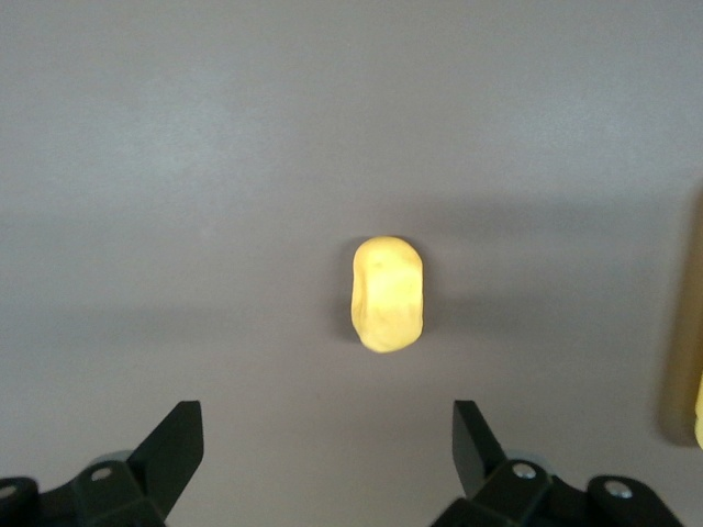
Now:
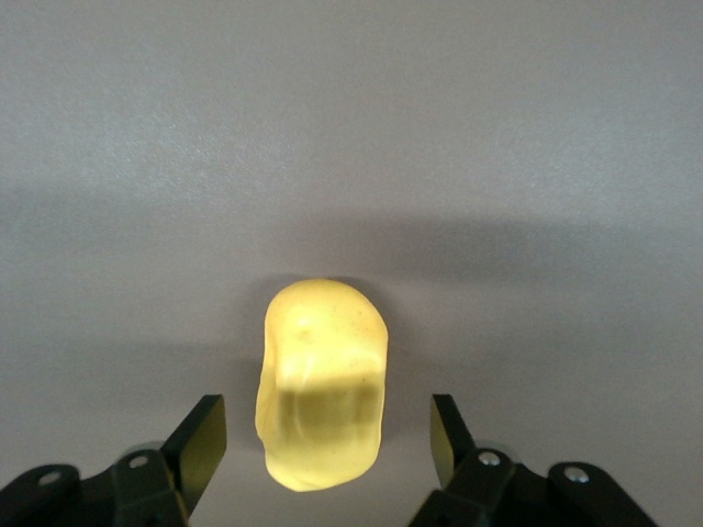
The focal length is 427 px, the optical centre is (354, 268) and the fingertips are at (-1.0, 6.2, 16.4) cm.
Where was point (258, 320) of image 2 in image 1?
[348, 264]
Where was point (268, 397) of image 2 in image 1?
[359, 302]
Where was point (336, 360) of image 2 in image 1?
[396, 277]
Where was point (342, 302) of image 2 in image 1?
[397, 246]
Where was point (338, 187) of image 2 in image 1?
[391, 176]
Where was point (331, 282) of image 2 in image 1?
[391, 237]
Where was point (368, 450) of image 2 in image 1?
[416, 326]
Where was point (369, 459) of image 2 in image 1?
[418, 331]
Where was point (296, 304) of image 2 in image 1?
[371, 250]
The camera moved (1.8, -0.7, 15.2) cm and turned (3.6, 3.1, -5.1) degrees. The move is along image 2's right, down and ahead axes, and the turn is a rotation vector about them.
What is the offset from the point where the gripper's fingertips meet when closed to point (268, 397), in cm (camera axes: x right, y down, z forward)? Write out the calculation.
Match in image 1: (359, 302)
Lens distortion: small
With the camera's turn undone = (359, 302) rotated by (-3.6, -3.1, 5.1) degrees = (332, 328)
Disparity in y = 328 - 397 = -69 px
Pixels from centre = 328 - 268 = 60 px
Depth = (focal length × move down - pixels from centre × move ahead) / disparity = (427 × (-0.7) - 60 × 15.2) / (-69) = (-298.9 - 912) / (-69) = -1210.9 / (-69) = 17.5 cm
Right of the camera = (x - centre x) × depth / focal length = (268 - 354) × 17.5 / 427 = -3.5 cm
Down from the camera = (y - centre y) × depth / focal length = (397 - 268) × 17.5 / 427 = 5.3 cm
Offset = (right, down, depth) - fingertips = (-3.5, 5.3, 17.5) - (-1.0, 6.2, 16.4) = (-2.5, -0.9, 1.1) cm
Between the fingers? maybe
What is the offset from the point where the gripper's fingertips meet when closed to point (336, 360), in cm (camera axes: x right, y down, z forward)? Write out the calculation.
Match in image 1: (396, 277)
Lens distortion: small
With the camera's turn undone = (396, 277) rotated by (-3.6, -3.1, 5.1) degrees = (371, 306)
Disparity in y = 306 - 360 = -54 px
Pixels from centre = 306 - 268 = 38 px
Depth = (focal length × move down - pixels from centre × move ahead) / disparity = (427 × (-0.7) - 38 × 15.2) / (-54) = (-298.9 - 577.6) / (-54) = -876.5 / (-54) = 16.2 cm
Right of the camera = (x - centre x) × depth / focal length = (336 - 354) × 16.2 / 427 = -0.7 cm
Down from the camera = (y - centre y) × depth / focal length = (360 - 268) × 16.2 / 427 = 3.5 cm
Offset = (right, down, depth) - fingertips = (-0.7, 3.5, 16.2) - (-1.0, 6.2, 16.4) = (0.3, -2.7, -0.2) cm
Between the fingers? no
